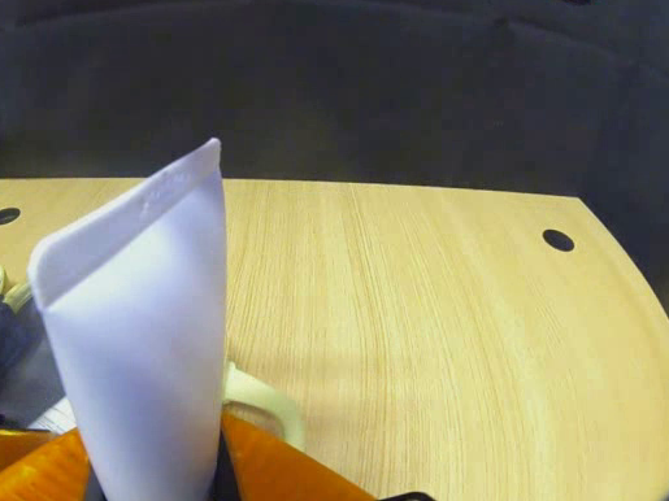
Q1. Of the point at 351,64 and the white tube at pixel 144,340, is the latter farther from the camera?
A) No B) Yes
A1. A) No

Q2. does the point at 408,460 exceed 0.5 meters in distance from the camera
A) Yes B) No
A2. B) No

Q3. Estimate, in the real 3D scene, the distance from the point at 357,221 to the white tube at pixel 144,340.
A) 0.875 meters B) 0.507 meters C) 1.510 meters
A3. B) 0.507 meters

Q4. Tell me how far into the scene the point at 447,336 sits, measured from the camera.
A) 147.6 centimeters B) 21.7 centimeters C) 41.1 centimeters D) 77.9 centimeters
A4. C) 41.1 centimeters

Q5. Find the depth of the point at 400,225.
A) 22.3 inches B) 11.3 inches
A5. A) 22.3 inches

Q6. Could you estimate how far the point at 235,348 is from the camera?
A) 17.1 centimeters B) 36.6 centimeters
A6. B) 36.6 centimeters

